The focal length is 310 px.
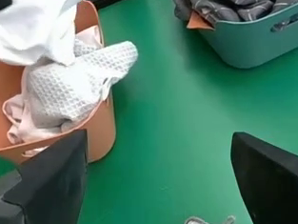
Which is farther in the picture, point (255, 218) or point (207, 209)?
point (207, 209)

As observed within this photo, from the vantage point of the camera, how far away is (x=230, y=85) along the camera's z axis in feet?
1.653

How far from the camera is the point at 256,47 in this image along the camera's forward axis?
460 mm

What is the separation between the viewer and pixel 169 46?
0.584m

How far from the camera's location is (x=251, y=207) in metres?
0.097

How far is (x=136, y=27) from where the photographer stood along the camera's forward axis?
0.638 metres

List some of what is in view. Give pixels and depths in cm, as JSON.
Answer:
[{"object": "pale checked towel", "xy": [74, 76], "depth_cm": 40.6}]

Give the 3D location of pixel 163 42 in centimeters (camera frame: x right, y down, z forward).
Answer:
(2.7, -13.5, 59.5)

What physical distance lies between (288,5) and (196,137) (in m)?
0.225

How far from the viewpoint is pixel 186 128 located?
479 mm

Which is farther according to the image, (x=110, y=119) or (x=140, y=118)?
(x=140, y=118)

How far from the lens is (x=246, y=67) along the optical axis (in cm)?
50.9

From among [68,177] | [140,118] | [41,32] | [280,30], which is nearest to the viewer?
[68,177]

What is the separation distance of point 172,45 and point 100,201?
0.311 meters

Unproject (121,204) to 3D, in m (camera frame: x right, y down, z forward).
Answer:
(-0.039, 0.127, 0.435)

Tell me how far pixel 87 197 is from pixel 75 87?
6.49 inches

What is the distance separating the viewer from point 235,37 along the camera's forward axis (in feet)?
1.466

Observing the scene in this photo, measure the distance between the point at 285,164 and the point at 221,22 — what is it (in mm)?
385
